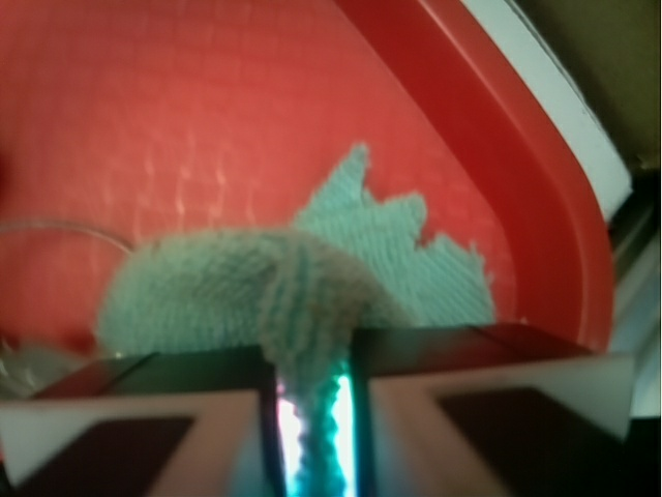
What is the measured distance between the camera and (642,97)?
97 mm

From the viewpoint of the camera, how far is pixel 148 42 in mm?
84

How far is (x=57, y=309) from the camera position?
0.078m

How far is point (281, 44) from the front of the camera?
9.0cm

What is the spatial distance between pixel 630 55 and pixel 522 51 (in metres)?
0.033

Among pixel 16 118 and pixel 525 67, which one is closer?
pixel 16 118

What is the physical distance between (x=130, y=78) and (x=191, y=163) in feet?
0.088

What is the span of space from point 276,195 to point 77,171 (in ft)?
0.161

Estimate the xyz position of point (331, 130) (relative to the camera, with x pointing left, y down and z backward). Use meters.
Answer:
(-0.005, -0.033, -0.091)

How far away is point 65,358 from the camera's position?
78 millimetres

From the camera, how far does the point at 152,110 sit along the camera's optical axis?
83mm

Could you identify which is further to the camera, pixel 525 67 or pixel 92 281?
pixel 525 67

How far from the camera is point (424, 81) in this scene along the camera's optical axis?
89 mm

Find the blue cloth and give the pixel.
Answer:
[309, 279]

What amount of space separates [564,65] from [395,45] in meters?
0.070

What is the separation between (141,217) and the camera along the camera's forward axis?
82 mm

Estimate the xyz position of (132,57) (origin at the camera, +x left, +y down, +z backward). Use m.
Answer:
(0.046, -0.050, -0.083)

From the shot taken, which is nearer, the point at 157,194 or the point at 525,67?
the point at 157,194
